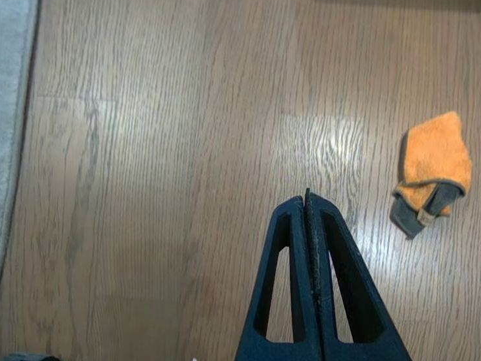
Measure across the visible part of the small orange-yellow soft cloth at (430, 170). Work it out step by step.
Real size ≈ 9.8 cm
Edges: (399, 178), (470, 160)
Size in the image = √((470 - 399)² + (178 - 160)²) = 73 px
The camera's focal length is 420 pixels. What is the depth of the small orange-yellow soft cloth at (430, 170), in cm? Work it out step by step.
Distance = focal length · real size / size in the image = 420 · 9.8 / 73 = 56.4 cm
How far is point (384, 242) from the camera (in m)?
0.614
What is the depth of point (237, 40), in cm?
63.8
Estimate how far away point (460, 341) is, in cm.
60.3
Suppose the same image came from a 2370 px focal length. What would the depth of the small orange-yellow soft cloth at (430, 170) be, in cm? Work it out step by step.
Distance = focal length · real size / size in the image = 2370 · 9.8 / 73 = 318.2 cm
